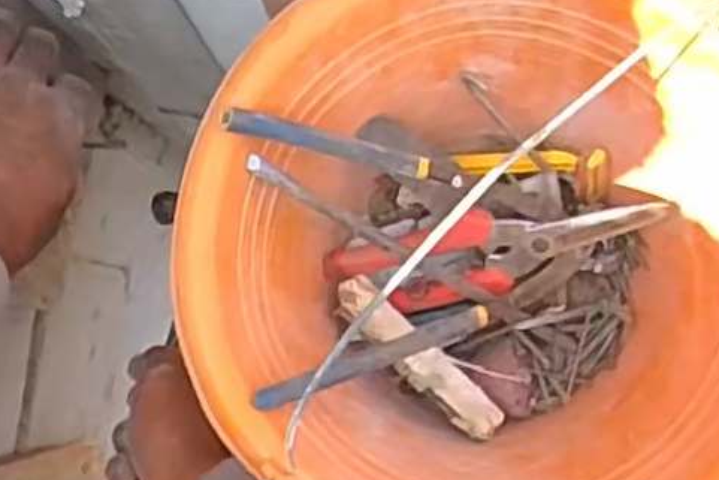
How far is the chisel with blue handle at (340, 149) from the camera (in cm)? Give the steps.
Opposite edges: (222, 115), (460, 179)
Physical size ≈ 10.4 cm
Size in the image = √((460 − 222)² + (179 − 115)²) = 246 px
Focal length ≈ 940 px
Distance from the camera = focal length × physical size / size in the image = 940 × 10.4 / 246 = 39.7 cm
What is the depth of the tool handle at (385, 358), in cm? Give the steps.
Opposite edges: (252, 404), (487, 312)
Physical size ≈ 10.9 cm
Size in the image = √((487 − 252)² + (404 − 312)²) = 252 px
Distance from the camera = focal length × physical size / size in the image = 940 × 10.9 / 252 = 40.7 cm
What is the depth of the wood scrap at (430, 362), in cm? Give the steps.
Opposite edges: (338, 283), (493, 432)
Physical size ≈ 11.0 cm
Size in the image = √((493 − 338)² + (432 − 283)²) = 215 px
Distance from the camera = focal length × physical size / size in the image = 940 × 11.0 / 215 = 48.1 cm
